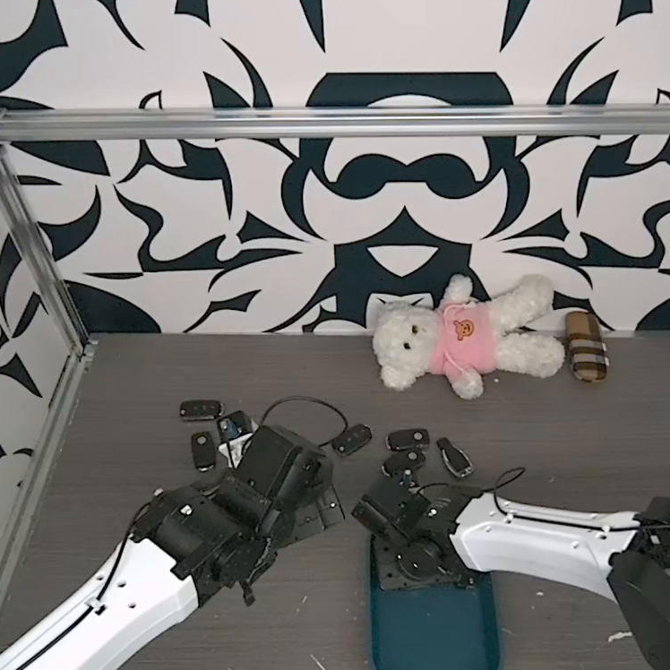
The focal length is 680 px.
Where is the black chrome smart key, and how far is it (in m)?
(454, 457), 1.051 m
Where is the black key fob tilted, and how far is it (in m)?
(349, 440), 1.063 m
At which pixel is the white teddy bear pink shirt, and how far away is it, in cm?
(466, 339), 111.2 cm
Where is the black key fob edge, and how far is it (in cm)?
(398, 441), 106.5 cm
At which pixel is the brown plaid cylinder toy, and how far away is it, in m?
(588, 355), 1.160 m
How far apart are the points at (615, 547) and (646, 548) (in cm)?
3.5
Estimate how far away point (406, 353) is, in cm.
111.1
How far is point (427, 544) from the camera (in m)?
0.67
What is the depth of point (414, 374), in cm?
113.8
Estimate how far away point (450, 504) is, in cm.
68.2
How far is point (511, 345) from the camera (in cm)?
111.5
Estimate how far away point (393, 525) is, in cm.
72.2
